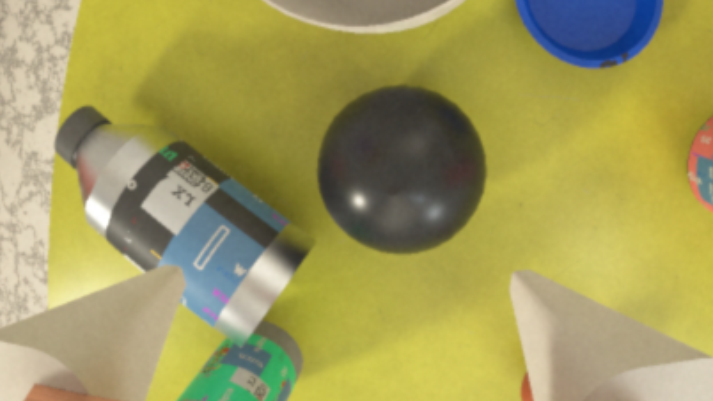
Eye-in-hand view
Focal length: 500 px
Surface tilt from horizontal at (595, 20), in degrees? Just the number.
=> 0
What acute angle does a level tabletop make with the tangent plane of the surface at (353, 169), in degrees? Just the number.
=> 27
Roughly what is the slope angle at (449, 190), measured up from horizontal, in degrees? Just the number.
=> 35
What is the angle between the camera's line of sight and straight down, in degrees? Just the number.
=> 19
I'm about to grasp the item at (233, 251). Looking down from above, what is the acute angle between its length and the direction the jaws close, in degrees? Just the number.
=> 35
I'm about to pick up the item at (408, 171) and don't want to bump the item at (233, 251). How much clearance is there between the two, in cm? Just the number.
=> 1.9
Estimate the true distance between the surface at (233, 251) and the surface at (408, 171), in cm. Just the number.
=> 8.0
